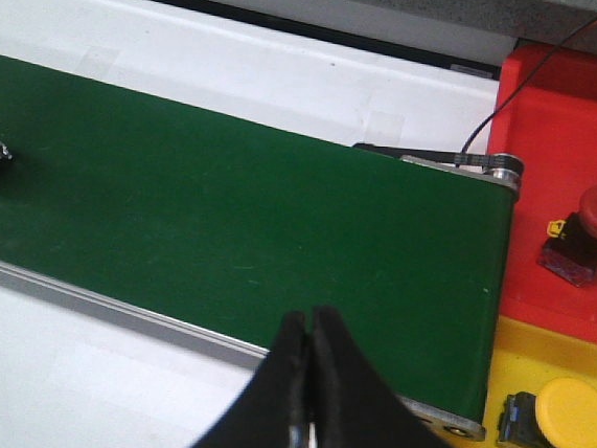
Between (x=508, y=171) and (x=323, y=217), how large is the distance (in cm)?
12.6

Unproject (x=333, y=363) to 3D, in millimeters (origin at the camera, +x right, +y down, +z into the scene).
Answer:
(6, 23, 87)

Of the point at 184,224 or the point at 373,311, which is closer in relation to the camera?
the point at 373,311

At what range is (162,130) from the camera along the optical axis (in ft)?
1.178

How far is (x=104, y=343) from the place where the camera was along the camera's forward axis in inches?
14.17

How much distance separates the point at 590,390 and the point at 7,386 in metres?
0.350

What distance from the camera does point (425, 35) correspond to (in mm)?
459

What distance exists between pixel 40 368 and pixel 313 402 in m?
0.321

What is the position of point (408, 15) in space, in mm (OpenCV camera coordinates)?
(96, -182, 445)

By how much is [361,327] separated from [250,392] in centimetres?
21.7

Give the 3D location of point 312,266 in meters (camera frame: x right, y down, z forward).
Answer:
(0.008, 0.025, 0.309)

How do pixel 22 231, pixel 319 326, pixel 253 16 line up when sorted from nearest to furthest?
pixel 319 326 → pixel 22 231 → pixel 253 16

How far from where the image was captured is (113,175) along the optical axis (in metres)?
0.342

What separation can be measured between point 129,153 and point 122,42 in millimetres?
203

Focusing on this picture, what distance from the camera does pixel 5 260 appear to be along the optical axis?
31.4cm

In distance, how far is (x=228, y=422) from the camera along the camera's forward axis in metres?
0.073

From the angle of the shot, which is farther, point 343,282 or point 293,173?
point 293,173

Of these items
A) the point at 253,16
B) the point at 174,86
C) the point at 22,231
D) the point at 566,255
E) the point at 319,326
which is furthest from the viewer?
the point at 253,16

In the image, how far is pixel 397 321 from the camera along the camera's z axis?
0.292 meters

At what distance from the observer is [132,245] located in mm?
317

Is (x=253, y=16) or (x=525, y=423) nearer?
(x=525, y=423)

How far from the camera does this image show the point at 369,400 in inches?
3.02

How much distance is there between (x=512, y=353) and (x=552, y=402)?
8.6 centimetres
